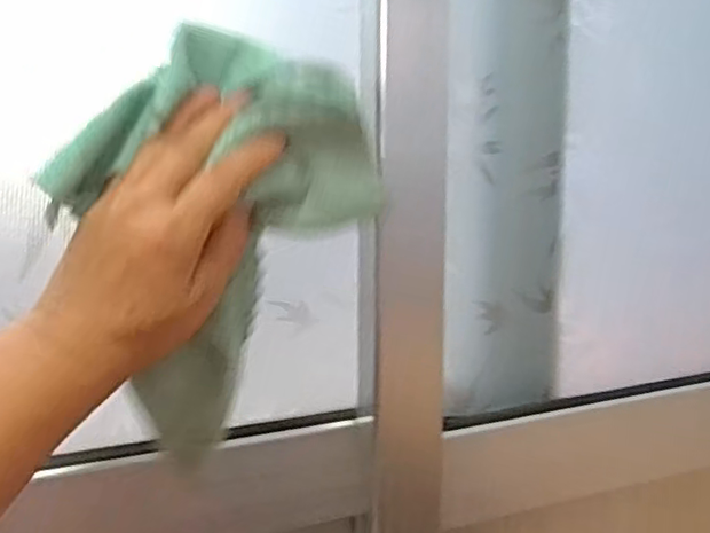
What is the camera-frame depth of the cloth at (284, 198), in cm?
38.6
